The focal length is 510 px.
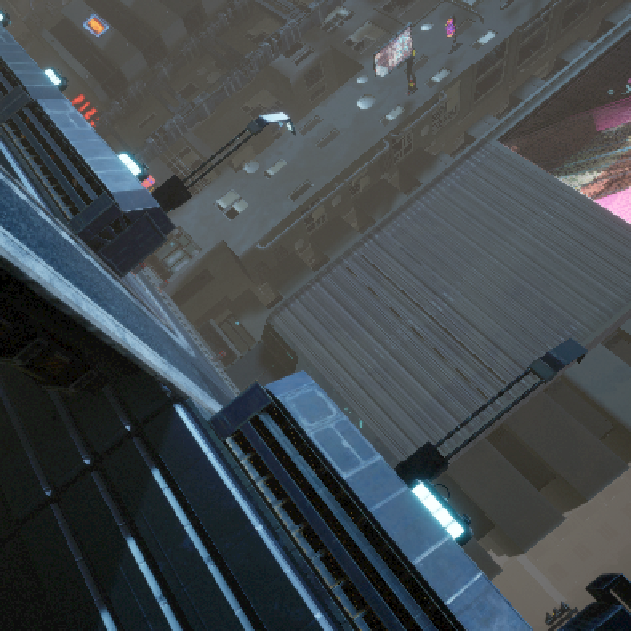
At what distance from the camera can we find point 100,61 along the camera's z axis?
31242mm

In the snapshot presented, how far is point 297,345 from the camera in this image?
2133cm

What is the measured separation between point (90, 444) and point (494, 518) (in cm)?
1630

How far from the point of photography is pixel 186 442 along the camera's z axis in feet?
27.4

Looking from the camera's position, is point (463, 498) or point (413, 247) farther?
point (413, 247)

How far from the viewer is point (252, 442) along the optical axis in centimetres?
860

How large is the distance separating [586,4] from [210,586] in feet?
117

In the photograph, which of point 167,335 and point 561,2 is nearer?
point 167,335

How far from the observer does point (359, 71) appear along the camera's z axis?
3063 centimetres

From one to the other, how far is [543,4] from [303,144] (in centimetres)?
1358

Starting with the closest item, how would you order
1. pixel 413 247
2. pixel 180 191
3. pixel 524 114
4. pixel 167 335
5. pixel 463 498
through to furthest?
pixel 167 335, pixel 180 191, pixel 463 498, pixel 413 247, pixel 524 114

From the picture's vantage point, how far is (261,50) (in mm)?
29259

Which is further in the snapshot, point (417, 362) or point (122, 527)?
point (417, 362)

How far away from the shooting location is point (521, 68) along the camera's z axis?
31.3 m

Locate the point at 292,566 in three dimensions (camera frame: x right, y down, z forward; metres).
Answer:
(-0.36, 3.81, 7.39)

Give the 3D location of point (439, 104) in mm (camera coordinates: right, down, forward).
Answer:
(5953, -10255, 27756)

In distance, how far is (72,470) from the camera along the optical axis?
8546 millimetres

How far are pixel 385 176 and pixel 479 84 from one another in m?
6.81

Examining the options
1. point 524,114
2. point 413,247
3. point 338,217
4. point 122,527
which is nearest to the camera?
point 122,527

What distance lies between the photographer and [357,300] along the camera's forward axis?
71.2 ft

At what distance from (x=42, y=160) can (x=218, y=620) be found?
12.4 m

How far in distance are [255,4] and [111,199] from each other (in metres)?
25.0

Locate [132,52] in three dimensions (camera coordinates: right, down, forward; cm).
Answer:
(-1072, -1498, 3041)
